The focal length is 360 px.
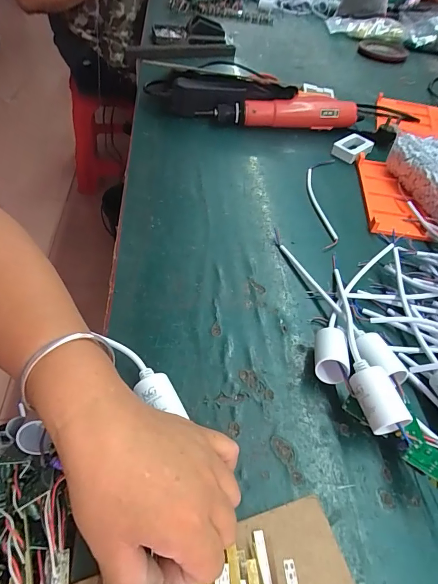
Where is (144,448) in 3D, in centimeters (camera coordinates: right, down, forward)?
(-4.1, 8.6, 19.9)

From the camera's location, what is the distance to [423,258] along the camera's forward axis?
0.399 metres

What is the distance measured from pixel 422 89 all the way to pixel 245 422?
2.708ft

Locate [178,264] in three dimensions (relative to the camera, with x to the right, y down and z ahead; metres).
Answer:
(-0.043, -0.029, 0.384)

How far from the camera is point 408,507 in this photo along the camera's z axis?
0.842 ft

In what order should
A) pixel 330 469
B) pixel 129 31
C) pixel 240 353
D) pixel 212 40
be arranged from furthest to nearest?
1. pixel 129 31
2. pixel 212 40
3. pixel 240 353
4. pixel 330 469

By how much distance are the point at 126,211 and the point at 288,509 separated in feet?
1.130

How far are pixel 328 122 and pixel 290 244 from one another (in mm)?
292

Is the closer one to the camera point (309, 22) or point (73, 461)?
point (73, 461)

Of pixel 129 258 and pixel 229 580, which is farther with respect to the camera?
pixel 129 258

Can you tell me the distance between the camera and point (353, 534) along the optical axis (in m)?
0.244

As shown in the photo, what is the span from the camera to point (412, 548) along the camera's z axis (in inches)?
9.51

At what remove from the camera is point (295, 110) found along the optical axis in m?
0.583

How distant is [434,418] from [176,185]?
1.246ft

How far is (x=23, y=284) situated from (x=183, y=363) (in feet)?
0.463

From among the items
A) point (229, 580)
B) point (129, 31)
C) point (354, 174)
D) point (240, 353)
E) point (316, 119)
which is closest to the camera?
point (229, 580)

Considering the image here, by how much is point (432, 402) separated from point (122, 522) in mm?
261

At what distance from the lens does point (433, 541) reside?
0.246 metres

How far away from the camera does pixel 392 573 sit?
232 millimetres

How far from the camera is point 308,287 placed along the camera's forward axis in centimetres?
37.7

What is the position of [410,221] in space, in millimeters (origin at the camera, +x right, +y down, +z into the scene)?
(242, -89, 457)

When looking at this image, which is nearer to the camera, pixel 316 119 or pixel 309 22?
pixel 316 119

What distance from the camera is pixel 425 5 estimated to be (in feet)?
4.076
